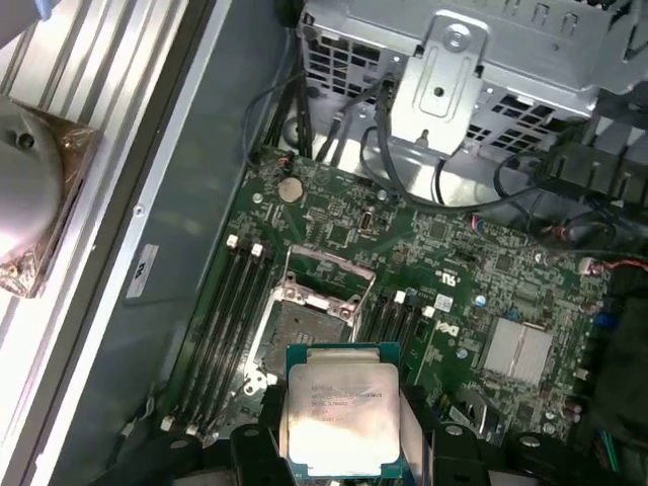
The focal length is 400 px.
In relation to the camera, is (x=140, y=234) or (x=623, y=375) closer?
(x=140, y=234)

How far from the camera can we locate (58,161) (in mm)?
339

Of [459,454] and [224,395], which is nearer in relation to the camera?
[459,454]

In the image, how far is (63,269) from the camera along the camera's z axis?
1.149 ft

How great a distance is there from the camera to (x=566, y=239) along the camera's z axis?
1.036ft

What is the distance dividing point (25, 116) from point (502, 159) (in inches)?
15.88

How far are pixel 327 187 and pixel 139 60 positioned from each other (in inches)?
8.29

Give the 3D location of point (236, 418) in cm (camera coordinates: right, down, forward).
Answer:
(-6.7, 13.4, 31.4)

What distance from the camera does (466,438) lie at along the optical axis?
4.19 inches

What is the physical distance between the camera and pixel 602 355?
0.984 ft

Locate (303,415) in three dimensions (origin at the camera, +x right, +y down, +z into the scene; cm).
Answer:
(-0.7, 6.4, 15.3)

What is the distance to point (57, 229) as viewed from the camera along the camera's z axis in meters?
0.346

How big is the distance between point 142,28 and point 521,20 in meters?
0.315

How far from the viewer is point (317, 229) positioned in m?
0.325

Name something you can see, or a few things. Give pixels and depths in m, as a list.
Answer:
- cpu cover [320,300]: 0.313 m

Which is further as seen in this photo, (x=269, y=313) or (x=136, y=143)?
(x=269, y=313)

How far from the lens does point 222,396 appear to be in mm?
316

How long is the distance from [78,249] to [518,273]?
37.4cm
